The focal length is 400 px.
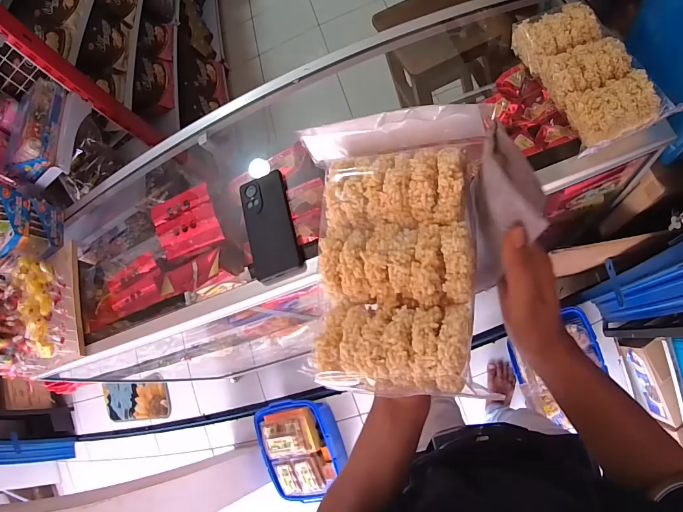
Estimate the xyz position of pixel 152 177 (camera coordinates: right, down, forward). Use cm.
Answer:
(-64.0, -24.5, 121.1)

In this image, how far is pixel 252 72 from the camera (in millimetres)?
2235

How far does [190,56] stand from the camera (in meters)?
2.040

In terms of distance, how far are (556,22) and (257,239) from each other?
21.60 inches

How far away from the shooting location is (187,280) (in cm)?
66.4

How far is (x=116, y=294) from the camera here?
723 millimetres

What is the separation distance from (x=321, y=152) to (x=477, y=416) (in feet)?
4.443

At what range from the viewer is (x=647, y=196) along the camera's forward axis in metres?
0.623

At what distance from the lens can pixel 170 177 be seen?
1281 millimetres

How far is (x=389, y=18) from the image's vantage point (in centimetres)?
83.4

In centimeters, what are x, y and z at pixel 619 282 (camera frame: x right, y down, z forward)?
(69.7, 8.0, 83.4)

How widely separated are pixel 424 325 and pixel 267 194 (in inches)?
14.89

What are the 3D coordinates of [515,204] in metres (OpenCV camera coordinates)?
(0.131, -0.038, 0.279)

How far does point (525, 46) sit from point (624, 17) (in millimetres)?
465

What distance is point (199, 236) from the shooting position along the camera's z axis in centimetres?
68.0

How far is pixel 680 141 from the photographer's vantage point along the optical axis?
47.9 centimetres
